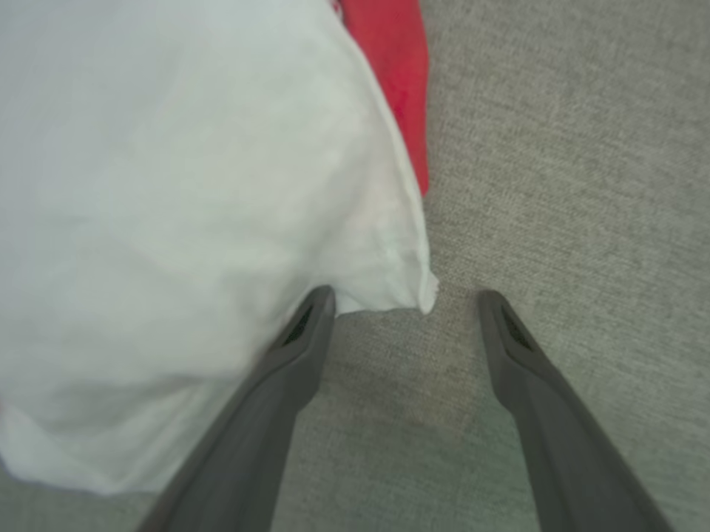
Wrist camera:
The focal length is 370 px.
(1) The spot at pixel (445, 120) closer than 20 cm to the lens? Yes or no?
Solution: Yes
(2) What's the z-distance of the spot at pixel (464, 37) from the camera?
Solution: About 9.2 cm
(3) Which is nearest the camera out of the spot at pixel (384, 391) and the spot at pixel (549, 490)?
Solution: The spot at pixel (549, 490)
